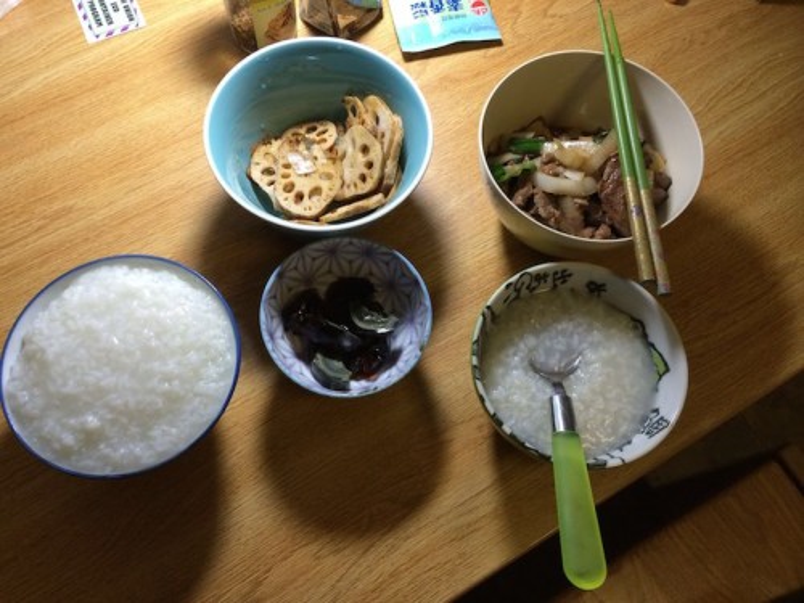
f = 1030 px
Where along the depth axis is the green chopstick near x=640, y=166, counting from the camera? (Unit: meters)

approximately 0.704 meters

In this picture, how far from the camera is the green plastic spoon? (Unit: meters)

approximately 0.614 meters

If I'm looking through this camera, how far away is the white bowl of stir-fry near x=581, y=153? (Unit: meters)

approximately 0.762 meters

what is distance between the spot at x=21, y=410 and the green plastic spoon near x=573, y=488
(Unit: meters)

approximately 0.344 meters

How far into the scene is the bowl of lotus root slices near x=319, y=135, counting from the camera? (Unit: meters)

approximately 0.773 meters

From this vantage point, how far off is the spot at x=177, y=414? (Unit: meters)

approximately 0.655 meters

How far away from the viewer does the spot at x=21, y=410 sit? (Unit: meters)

approximately 0.641 meters

